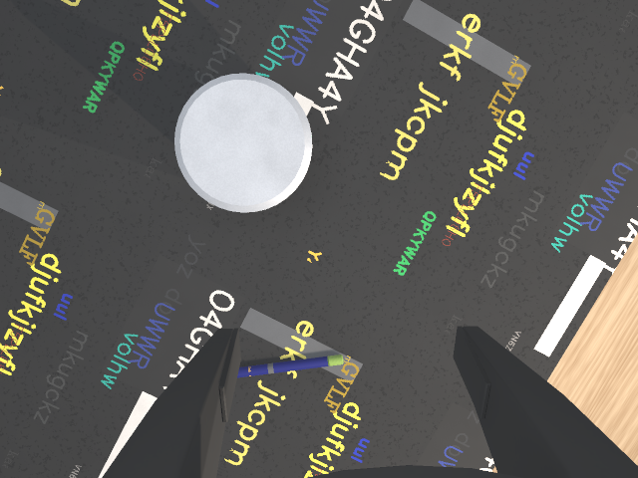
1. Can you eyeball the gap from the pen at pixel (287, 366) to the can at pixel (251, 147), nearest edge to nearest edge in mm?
approximately 128 mm
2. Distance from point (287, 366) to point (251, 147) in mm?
approximately 194 mm
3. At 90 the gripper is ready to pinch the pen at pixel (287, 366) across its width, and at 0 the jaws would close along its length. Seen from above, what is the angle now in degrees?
approximately 7 deg
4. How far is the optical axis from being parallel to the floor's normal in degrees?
approximately 8 deg
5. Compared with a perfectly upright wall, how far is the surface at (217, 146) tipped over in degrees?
approximately 90 deg
